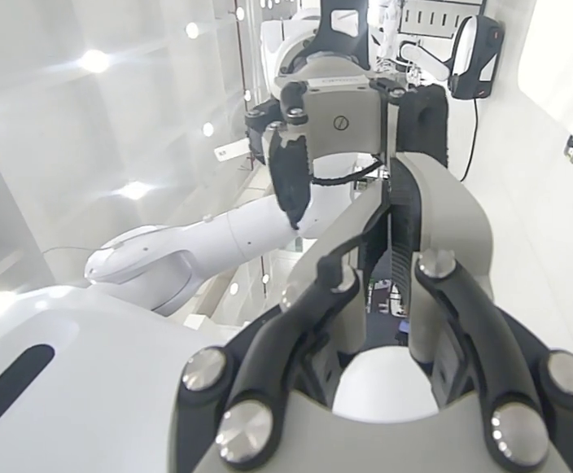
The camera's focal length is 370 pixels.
> depth of the point at 21,229
Reply in plain English.
Maybe 5.03 m.
> depth of the point at 69,82
Reply in plain English.
Maybe 4.93 m.
> depth of the point at 537,283
Reply in plain English.
Maybe 1.70 m.
> depth of the point at 311,361
Reply in plain English.
Maybe 0.08 m.
> depth of the point at 484,204
Reply in plain English.
Maybe 2.64 m.
> depth of the point at 328,16
Reply in plain English.
Maybe 0.22 m.
> Depth estimate for the point at 426,144, please. Reply in plain English.
The point at 426,144 sits about 0.18 m away.
